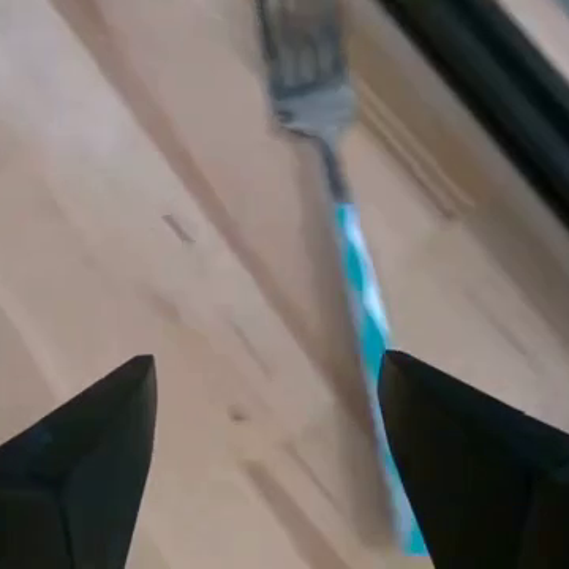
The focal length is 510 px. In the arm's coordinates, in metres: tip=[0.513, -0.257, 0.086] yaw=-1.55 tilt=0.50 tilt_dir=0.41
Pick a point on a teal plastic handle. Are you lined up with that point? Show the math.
Teal plastic handle: pixel (343, 237)
Going straight down, the gripper lands at: (293, 357)
Error right in the image ≈ 0.018 m
Error up in the image ≈ 0.042 m
Image right, in the arm's axes = (cos(yaw), sin(yaw)) = (cos(-1.55), sin(-1.55)) = (0.021, -1.000)
Image up, in the arm's axes = (-sin(yaw), cos(yaw)) = (1.000, 0.021)
Move = error right * image right + error up * image up = 0.018 * (0.021, -1.000) + 0.042 * (1.000, 0.021) = (0.042, -0.017) m
New position = tip + move = (0.513, -0.257) + (0.042, -0.017) = (0.555, -0.274) m
Length of the move = sqrt(0.042^2 + (-0.017)^2) = 0.045 m
Lined up (within 0.02 m)? 0.045 >= 0.02, so no
